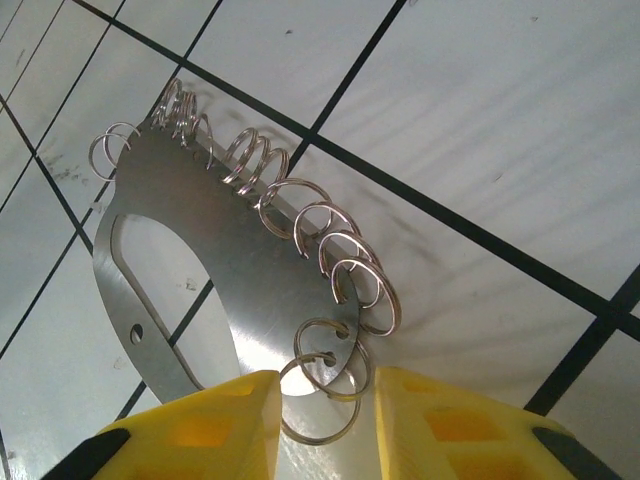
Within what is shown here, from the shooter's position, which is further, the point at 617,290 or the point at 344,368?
the point at 344,368

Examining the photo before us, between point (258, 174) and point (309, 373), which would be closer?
point (309, 373)

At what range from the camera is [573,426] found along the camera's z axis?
8.0 cm

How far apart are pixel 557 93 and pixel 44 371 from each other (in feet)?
0.758

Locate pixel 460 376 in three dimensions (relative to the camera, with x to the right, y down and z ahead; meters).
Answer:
(0.033, 0.031, 0.093)

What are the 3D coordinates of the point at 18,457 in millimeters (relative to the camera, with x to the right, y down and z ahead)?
(-137, 97, 178)

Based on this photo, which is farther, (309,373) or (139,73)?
(139,73)

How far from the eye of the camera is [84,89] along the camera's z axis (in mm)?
244

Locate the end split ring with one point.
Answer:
(322, 401)

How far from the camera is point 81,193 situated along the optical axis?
0.694ft

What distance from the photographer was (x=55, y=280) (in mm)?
202

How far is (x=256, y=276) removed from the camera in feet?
0.431

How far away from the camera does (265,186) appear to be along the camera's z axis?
0.141 meters

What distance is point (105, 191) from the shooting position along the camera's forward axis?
0.198 meters

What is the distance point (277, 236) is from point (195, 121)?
78 mm

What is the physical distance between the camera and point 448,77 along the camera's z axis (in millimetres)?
115

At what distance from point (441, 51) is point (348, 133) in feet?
0.120

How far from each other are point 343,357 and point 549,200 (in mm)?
65
